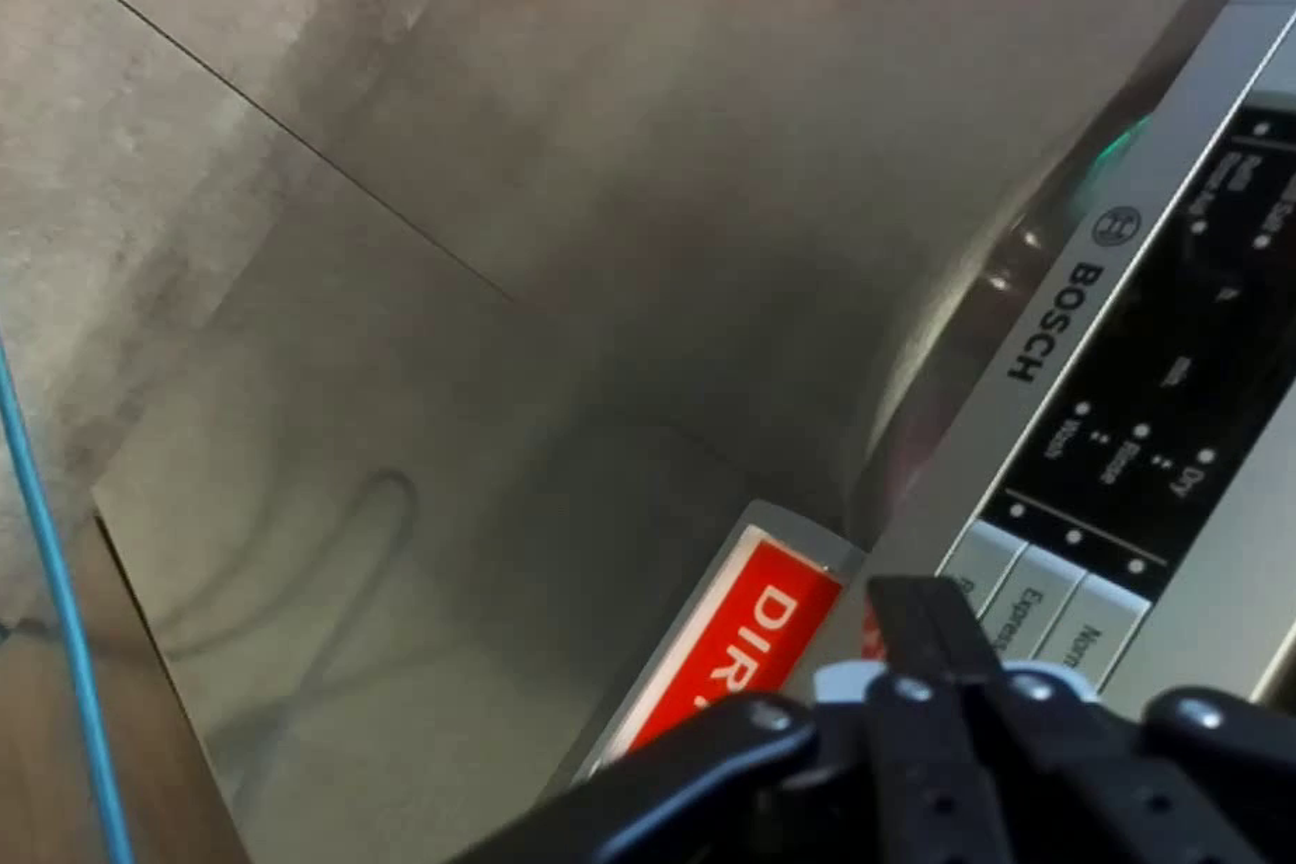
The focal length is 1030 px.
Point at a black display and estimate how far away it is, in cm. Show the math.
Location: (1191, 359)
Opposite edges: (1128, 279), (1291, 381)
Span in the image = sqrt((1291 - 1128)^2 + (381 - 279)^2) = 192 px
Actual span: about 4.6 cm
Distance = focal length * actual span / span in the image = 1030 * 4.6 / 192 = 24.7 cm
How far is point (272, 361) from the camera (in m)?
0.599
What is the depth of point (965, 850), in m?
0.090
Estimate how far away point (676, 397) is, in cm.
35.5
